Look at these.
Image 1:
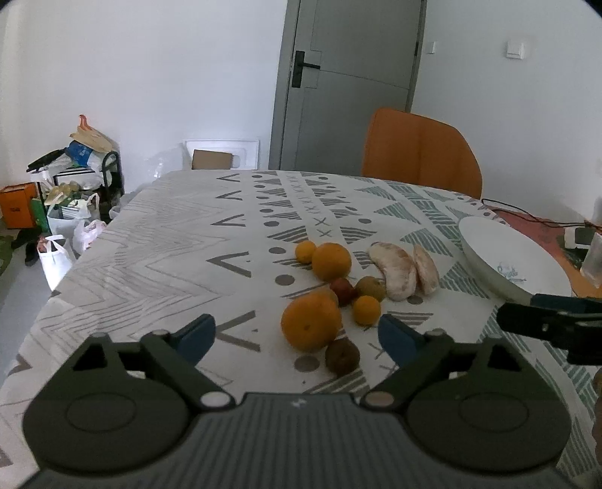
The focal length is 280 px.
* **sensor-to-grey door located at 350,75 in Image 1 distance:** 1.44 m
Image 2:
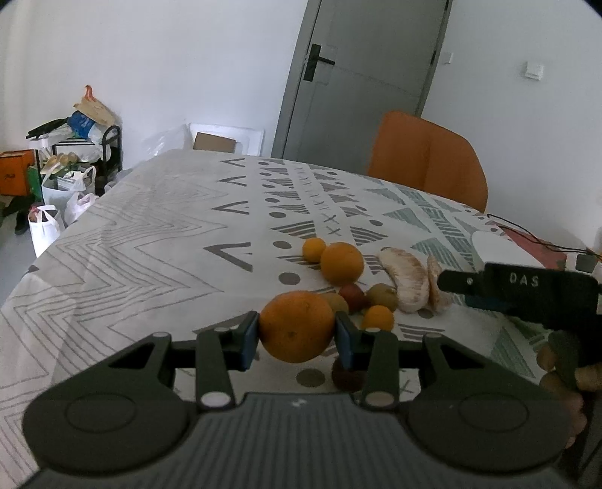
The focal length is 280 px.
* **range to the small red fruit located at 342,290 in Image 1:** 0.24 m
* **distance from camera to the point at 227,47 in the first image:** 1.25 m
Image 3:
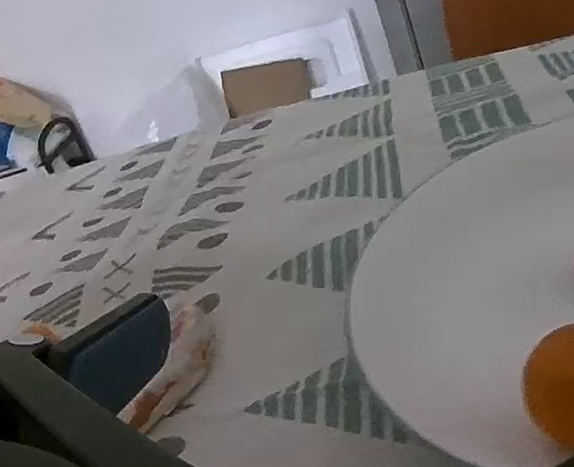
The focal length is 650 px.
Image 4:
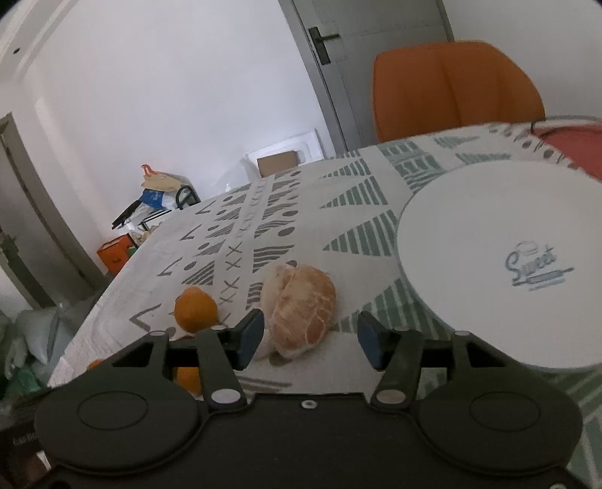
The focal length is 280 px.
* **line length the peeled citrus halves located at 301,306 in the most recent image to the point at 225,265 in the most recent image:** 0.14 m
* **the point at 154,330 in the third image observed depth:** 0.13 m
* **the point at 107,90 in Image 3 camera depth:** 1.91 m
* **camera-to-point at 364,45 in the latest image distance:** 1.21 m
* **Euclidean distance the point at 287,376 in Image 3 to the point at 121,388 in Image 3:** 0.16 m
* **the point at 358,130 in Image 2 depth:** 1.60 m
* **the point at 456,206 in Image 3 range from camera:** 0.28 m
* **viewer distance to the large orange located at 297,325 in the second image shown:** 0.12 m
